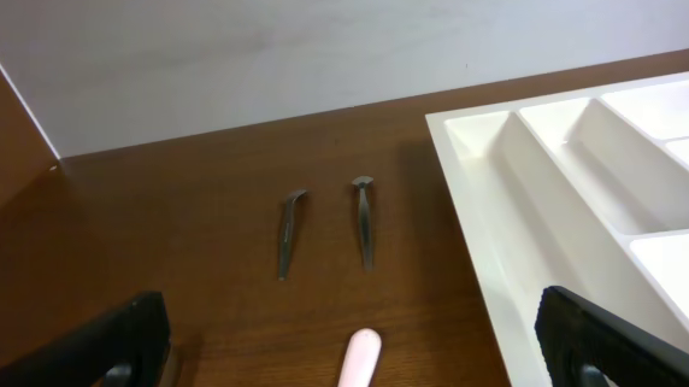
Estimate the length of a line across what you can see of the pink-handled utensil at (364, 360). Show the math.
Actual size ≈ 1.9 cm
Edges: (346, 355), (375, 364)
Size in pixels = √((375 − 346)² + (364 − 355)²) = 30 px
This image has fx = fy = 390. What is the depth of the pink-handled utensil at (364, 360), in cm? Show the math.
Depth = focal length × actual size / size in pixels = 390 × 1.9 / 30 = 24.7 cm
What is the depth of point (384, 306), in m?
0.29
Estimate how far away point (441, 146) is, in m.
0.38
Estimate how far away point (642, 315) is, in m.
0.21
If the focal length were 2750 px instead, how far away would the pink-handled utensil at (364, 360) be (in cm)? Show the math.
Depth = focal length × actual size / size in pixels = 2750 × 1.9 / 30 = 174.2 cm
